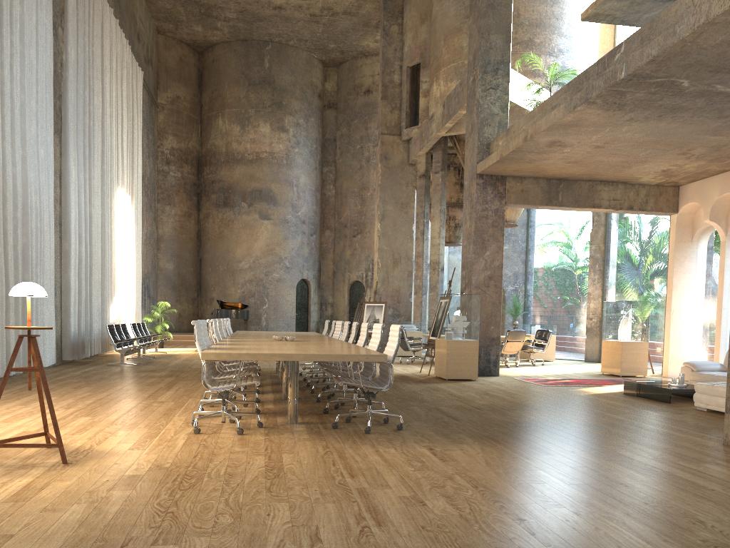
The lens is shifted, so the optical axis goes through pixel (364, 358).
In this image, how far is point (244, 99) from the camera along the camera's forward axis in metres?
24.1

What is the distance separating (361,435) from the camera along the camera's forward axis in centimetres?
577

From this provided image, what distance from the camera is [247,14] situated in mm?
21907

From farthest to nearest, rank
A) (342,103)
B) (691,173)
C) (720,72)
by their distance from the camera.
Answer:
(342,103) → (691,173) → (720,72)

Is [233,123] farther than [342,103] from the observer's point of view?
No

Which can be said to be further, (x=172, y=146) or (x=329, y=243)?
(x=329, y=243)

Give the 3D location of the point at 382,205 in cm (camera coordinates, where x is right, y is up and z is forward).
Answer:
(52, 456, 1861)

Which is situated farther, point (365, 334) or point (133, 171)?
point (133, 171)

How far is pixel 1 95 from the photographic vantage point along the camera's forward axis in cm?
931

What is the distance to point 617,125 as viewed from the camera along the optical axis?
28.9ft

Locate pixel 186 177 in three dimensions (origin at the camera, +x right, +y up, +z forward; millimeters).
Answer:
(-7069, 7177, 24798)

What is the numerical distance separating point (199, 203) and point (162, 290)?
13.6ft

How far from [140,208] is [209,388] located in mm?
16017

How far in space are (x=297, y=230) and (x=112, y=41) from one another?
33.6 feet

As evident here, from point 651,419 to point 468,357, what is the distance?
4298mm

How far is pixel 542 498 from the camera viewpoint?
3.84 m

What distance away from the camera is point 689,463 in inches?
193

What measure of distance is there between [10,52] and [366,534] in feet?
33.3

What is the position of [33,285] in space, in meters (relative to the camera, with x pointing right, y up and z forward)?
(-2.37, 0.53, 4.48)

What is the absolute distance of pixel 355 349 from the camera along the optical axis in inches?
245

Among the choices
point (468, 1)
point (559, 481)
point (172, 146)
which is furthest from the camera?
point (172, 146)

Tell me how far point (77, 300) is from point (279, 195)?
12.9m

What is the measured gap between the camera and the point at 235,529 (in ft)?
10.4
